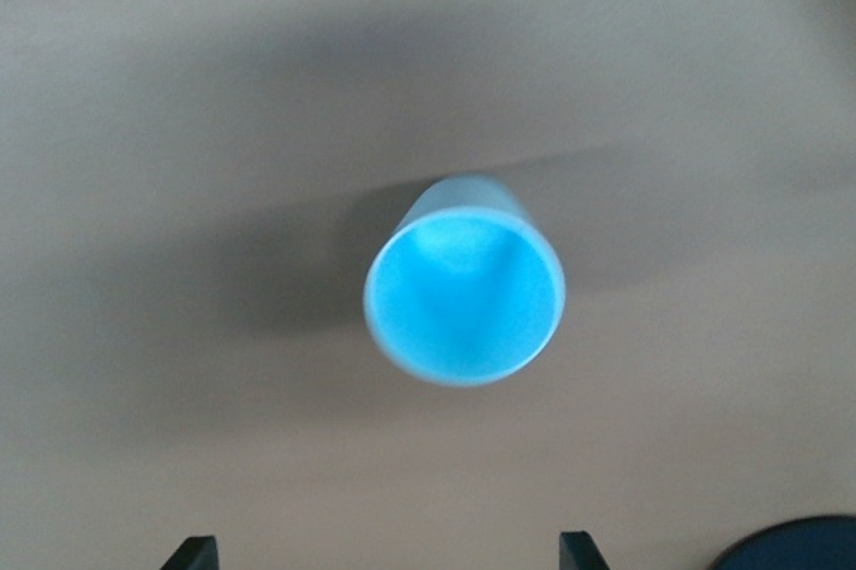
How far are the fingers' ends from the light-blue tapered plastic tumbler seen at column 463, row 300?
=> 15.7 centimeters.
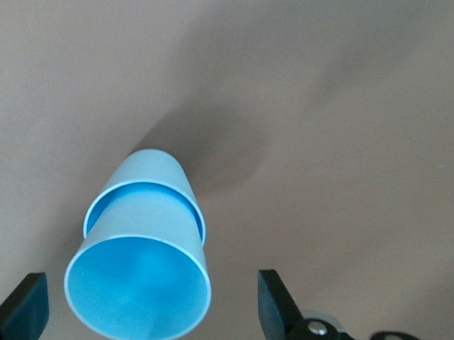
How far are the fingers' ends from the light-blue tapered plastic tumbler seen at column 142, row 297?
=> 3.7 centimeters.
